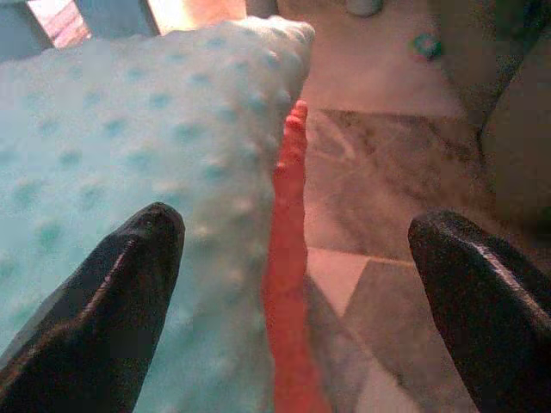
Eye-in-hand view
the spot at (139, 279) depth estimate (centimetres):
7.1
the spot at (195, 396) depth estimate (centimetres):
10.4
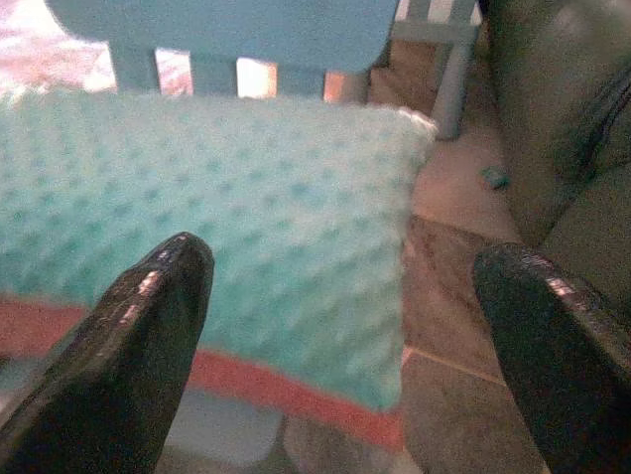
the spot at (71, 110) depth estimate (centimetres):
33.1
the spot at (232, 70) depth estimate (centimetres):
40.7
